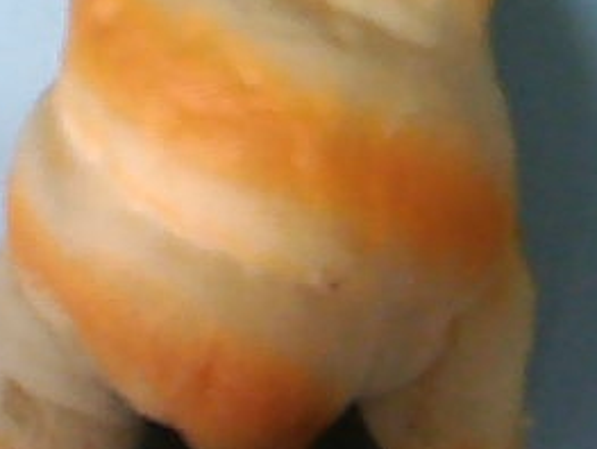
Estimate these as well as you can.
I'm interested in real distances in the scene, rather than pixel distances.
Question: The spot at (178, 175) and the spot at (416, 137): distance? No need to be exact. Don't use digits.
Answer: Two centimetres.

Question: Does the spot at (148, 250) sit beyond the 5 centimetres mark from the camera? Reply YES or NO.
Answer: YES.

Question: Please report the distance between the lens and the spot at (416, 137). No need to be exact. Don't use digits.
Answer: Ten centimetres.

